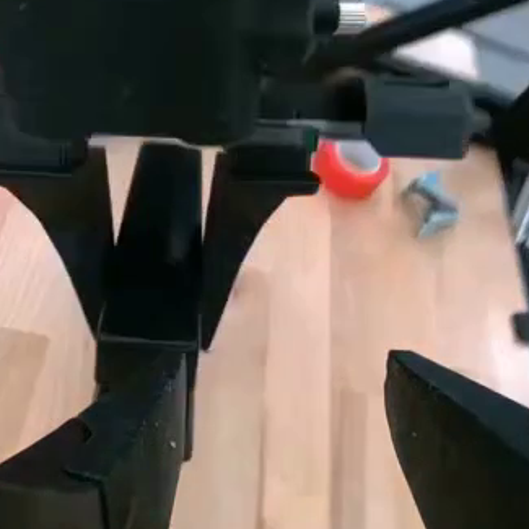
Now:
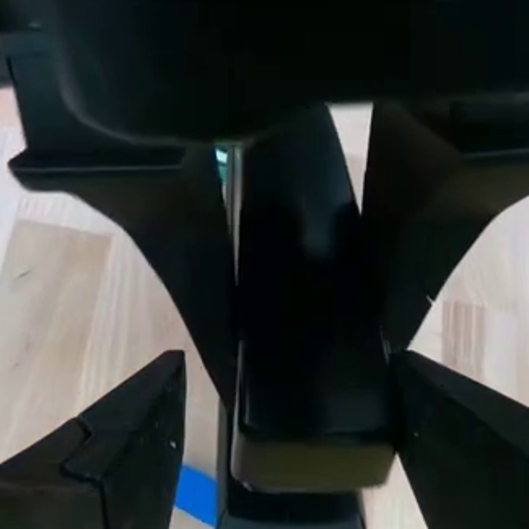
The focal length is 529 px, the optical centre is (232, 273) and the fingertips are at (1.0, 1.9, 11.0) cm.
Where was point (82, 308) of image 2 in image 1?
[20, 400]
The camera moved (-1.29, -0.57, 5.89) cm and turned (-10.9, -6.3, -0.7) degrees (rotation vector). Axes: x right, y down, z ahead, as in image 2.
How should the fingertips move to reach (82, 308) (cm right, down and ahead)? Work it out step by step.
Match in image 1: (20, 400)
Lens distortion: small
With the camera's turn undone = (20, 400) rotated by (10.9, 6.3, 0.7) degrees = (89, 292)
Shift in y = 292 - 308 = -16 px
Pixels from centre = 292 - 273 = 19 px
Depth = (focal length × move down - pixels from centre × move ahead) / shift = (529 × (-0.57) - 19 × 5.89) / (-16) = (-301.53 - 111.91) / (-16) = -413.44 / (-16) = 25.8 cm
Right of the camera = (x - centre x) × depth / focal length = (82 - 232) × 25.8 / 529 = -7.3 cm
Down from the camera = (y - centre y) × depth / focal length = (308 - 273) × 25.8 / 529 = 1.7 cm
Offset = (right, down, depth) - fingertips = (-7.3, 1.7, 25.8) - (1.0, 1.9, 11.0) = (-8.3, -0.2, 14.8) cm
Is that point where the fingertips would close? no
